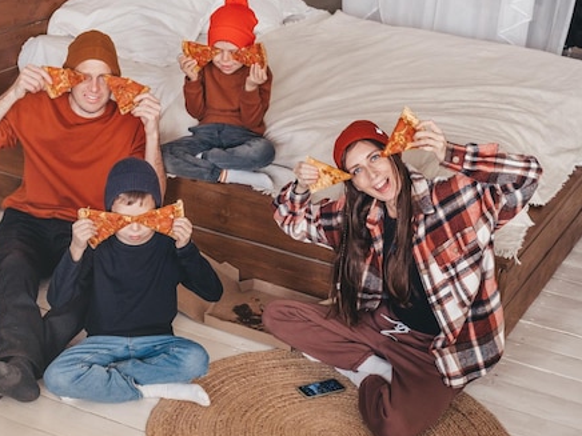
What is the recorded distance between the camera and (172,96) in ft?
11.5

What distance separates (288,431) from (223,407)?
17 cm

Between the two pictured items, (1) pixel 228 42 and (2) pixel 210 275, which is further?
(1) pixel 228 42

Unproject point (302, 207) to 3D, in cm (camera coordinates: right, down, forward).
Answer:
(3, -3, 275)

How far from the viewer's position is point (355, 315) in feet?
8.98

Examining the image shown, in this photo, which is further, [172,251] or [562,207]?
[562,207]

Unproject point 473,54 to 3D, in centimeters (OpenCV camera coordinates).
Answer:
(68, -61, 420)

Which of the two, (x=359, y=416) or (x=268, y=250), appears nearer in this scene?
(x=359, y=416)

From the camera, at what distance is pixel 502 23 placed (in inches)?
175

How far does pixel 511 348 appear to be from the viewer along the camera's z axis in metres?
3.02

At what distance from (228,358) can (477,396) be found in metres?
0.63

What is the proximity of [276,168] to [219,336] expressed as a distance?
595 millimetres

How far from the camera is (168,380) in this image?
264cm

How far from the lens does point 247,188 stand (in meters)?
3.17

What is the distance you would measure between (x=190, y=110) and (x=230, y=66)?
0.18 metres

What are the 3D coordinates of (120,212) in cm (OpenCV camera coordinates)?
(-39, -1, 259)

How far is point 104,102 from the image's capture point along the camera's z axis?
9.87 feet

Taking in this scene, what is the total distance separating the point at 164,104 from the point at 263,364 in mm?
1013

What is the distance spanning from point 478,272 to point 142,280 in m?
0.78

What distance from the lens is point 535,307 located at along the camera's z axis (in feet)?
10.7

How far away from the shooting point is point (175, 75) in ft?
11.9
